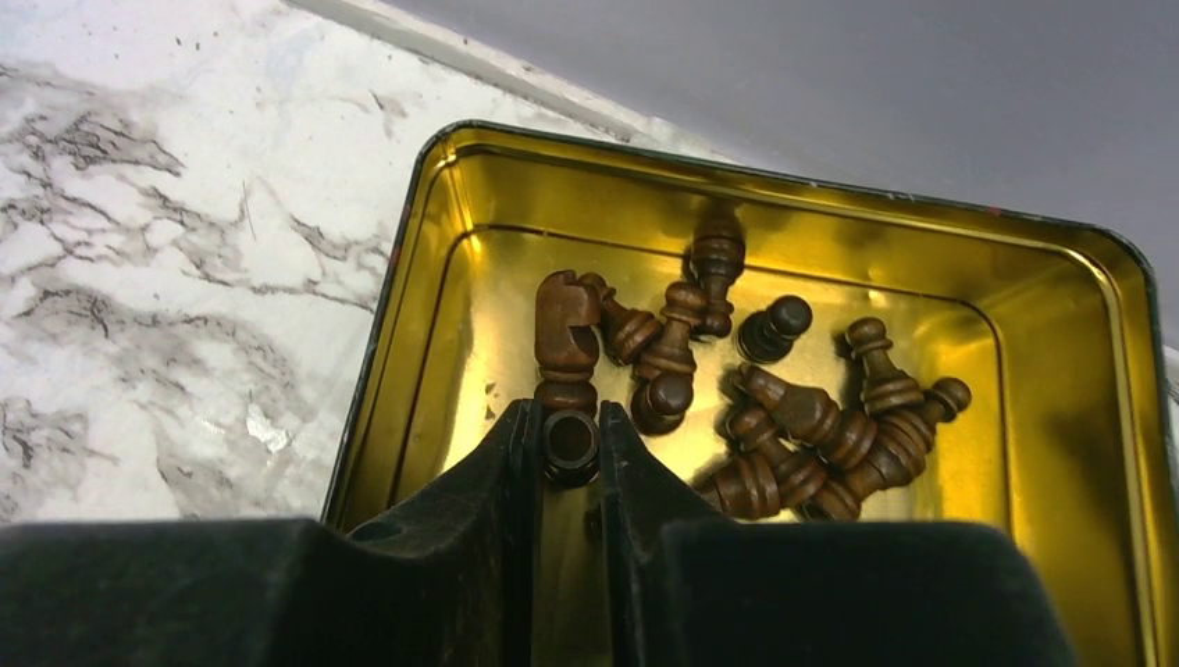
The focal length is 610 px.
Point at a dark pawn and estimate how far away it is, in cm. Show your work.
Location: (775, 325)
Edge pixels: (757, 312), (792, 346)
Size in the image = √((792 − 757)² + (346 − 312)²) = 49 px
Real size ≈ 1.3 cm
Depth = focal length × real size / size in the image = 610 × 1.3 / 49 = 16.2 cm
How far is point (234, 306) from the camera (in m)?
0.176
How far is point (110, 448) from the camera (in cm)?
16.2
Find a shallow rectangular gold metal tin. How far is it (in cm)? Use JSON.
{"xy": [1008, 292], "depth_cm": 17.0}
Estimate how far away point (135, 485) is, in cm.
16.0
